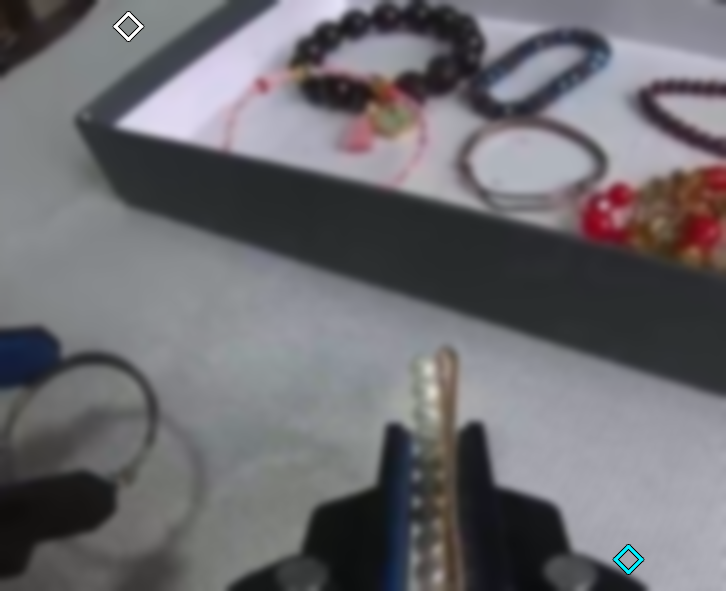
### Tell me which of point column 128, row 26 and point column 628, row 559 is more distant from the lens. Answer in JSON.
{"estimate": "point column 128, row 26"}

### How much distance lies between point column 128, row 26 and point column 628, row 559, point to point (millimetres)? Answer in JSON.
{"estimate_mm": 413}

